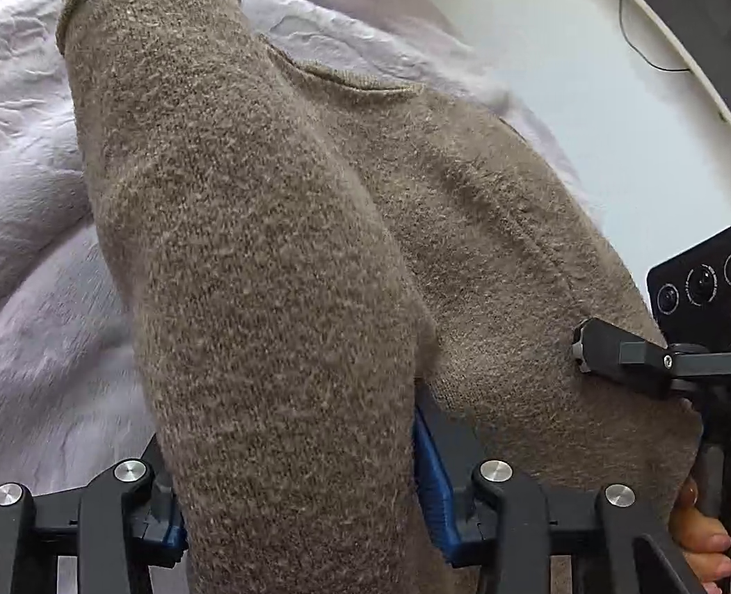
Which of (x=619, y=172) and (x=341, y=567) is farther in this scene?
(x=619, y=172)

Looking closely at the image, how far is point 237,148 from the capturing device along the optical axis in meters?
0.086

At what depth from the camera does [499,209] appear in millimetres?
175

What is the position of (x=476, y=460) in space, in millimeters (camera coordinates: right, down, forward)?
(25, 36, 87)

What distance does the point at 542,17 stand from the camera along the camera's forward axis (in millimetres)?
1000

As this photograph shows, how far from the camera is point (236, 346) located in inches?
3.02

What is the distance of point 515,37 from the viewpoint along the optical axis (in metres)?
1.084

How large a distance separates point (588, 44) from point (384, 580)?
4.327ft

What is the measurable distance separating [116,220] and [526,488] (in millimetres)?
105

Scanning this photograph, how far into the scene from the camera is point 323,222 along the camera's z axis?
0.091m

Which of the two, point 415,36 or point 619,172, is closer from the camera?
point 415,36

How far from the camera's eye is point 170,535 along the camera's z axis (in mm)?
65

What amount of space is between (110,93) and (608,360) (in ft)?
0.568

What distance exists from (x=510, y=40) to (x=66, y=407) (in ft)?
4.571

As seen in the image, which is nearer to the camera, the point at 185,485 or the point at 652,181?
the point at 185,485

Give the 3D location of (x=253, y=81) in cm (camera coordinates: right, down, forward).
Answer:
(-2.7, -5.4, 9.6)

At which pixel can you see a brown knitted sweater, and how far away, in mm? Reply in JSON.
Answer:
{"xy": [240, 219], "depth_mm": 83}

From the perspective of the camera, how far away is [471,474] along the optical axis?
0.083 m
